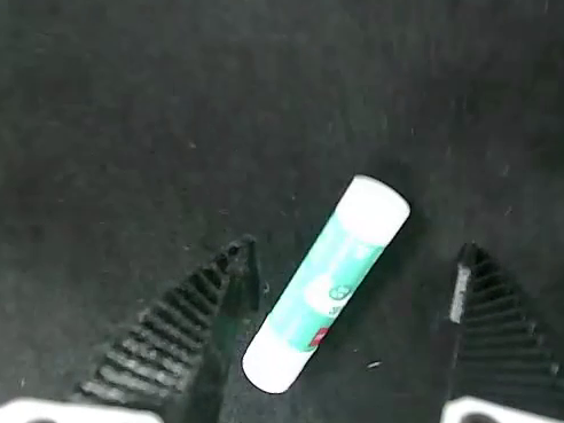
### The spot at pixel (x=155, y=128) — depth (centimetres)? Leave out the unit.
21.1

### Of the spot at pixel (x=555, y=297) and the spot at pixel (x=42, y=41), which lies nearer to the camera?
spot at pixel (x=555, y=297)

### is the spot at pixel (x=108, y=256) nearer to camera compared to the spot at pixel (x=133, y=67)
No.

